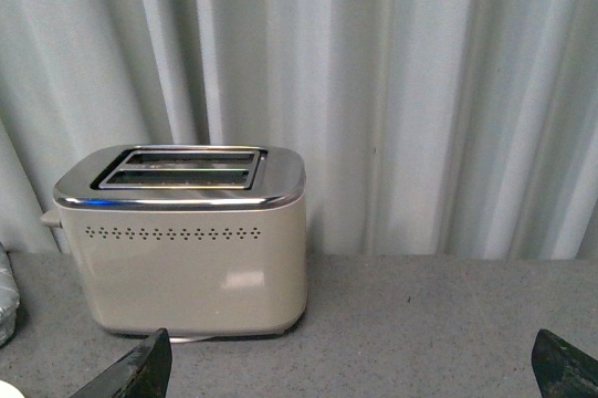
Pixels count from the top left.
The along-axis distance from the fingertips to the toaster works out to 29.1 cm.
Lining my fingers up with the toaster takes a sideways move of 12.3 cm left.
